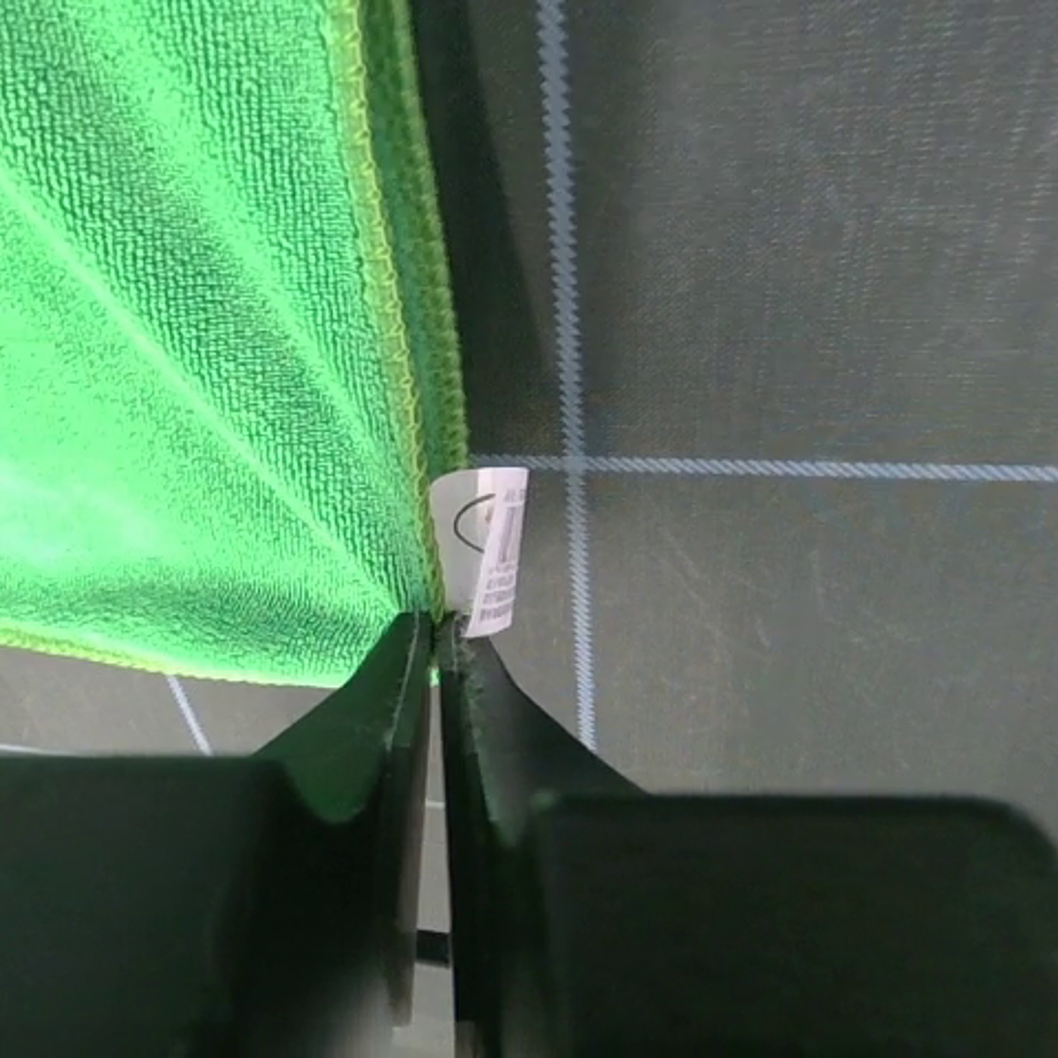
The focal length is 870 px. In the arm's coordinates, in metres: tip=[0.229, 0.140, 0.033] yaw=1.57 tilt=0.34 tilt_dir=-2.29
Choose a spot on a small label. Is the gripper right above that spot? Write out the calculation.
Small label: at (477, 505)
Spot straight below the gripper: (466, 547)
Error right in the picture ≈ 0.006 m
Error up in the picture ≈ 0.026 m
Picture right, in the arm's axes = (cos(yaw), sin(yaw)) = (cos(1.57), sin(1.57)) = (0.001, 1.000)
Picture up, in the arm's axes = (-sin(yaw), cos(yaw)) = (-1.000, 0.001)
Move = error right × picture right + error up × picture up = 0.006 × (0.001, 1.000) + 0.026 × (-1.000, 0.001) = (-0.026, 0.006) m
New position = tip + move = (0.229, 0.140) + (-0.026, 0.006) = (0.203, 0.146) m
Distance to move = √((-0.026)² + 0.006²) = 0.027 m
Lined up (within 0.02 m)? 0.027 ≥ 0.02, so no
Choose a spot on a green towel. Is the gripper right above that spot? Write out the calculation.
Green towel: at (100, 369)
Spot straight below the gripper: (466, 547)
Error right in the picture ≈ -0.057 m
Error up in the picture ≈ 0.040 m
Picture right, in the arm's axes = (cos(yaw), sin(yaw)) = (cos(1.57), sin(1.57)) = (0.001, 1.000)
Picture up, in the arm's axes = (-sin(yaw), cos(yaw)) = (-1.000, 0.001)
Move = error right × picture right + error up × picture up = -0.057 × (0.001, 1.000) + 0.040 × (-1.000, 0.001) = (-0.040, -0.057) m
New position = tip + move = (0.229, 0.140) + (-0.040, -0.057) = (0.189, 0.083) m
Distance to move = √((-0.040)² + (-0.057)²) = 0.070 m
Lined up (within 0.02 m)? 0.070 ≥ 0.02, so no
